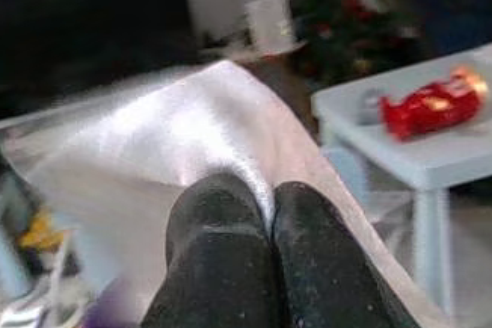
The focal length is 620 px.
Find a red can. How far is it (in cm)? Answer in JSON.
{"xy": [432, 102], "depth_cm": 105.2}
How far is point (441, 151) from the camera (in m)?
0.99
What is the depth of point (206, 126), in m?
0.10
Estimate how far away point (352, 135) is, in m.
1.22
